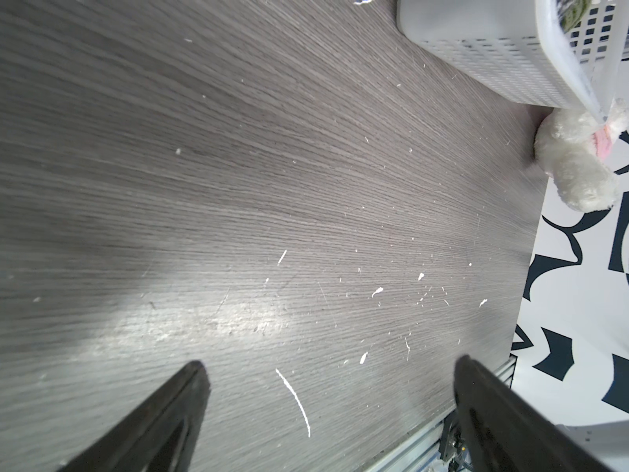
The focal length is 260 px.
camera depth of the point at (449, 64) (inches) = 10
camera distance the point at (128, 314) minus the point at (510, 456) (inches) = 2
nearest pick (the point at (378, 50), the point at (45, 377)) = point at (45, 377)
